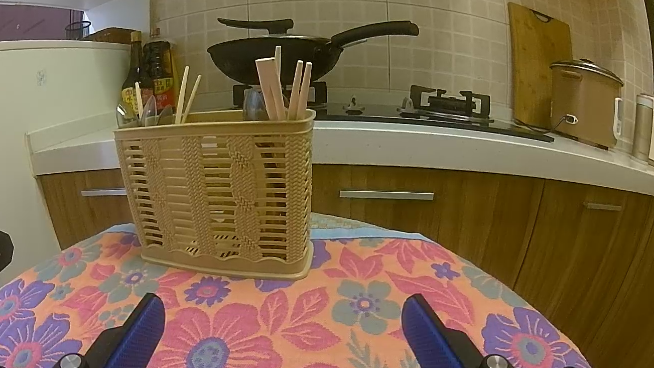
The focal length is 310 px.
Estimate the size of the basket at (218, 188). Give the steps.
True span ≈ 16.2 cm
Edge pixels: (214, 112), (214, 273)
Apparent span = 273 - 112 = 161 px
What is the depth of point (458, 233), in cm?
45.2
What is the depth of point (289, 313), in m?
0.24
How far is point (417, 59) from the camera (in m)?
0.84
